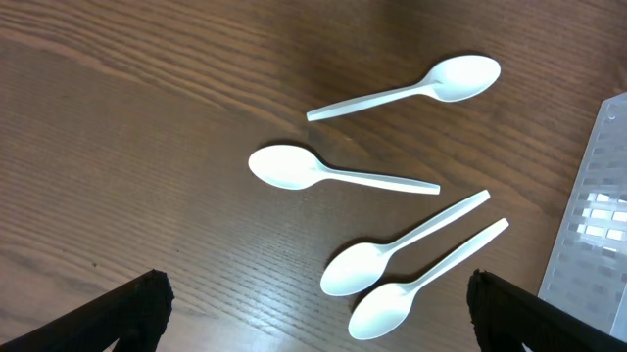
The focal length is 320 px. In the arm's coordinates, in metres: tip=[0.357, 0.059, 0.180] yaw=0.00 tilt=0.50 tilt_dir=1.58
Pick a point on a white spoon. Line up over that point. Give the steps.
White spoon: at (379, 314)
Going straight down, the gripper lands at: (315, 222)
Error right in the image: about 0.056 m
Error up in the image: about -0.079 m
Image right, in the arm's axes = (cos(yaw), sin(yaw)) = (cos(0.00), sin(0.00)) = (1.000, 0.000)
Image up, in the arm's axes = (-sin(yaw), cos(yaw)) = (0.000, 1.000)
Move = error right * image right + error up * image up = 0.056 * (1.000, 0.000) + (-0.079) * (0.000, 1.000) = (0.056, -0.079) m
New position = tip + move = (0.357, 0.059) + (0.056, -0.079) = (0.413, -0.020) m
Length of the move = sqrt(0.056^2 + (-0.079)^2) = 0.097 m
Already lined up (within 0.02 m)? 0.097 >= 0.02, so no
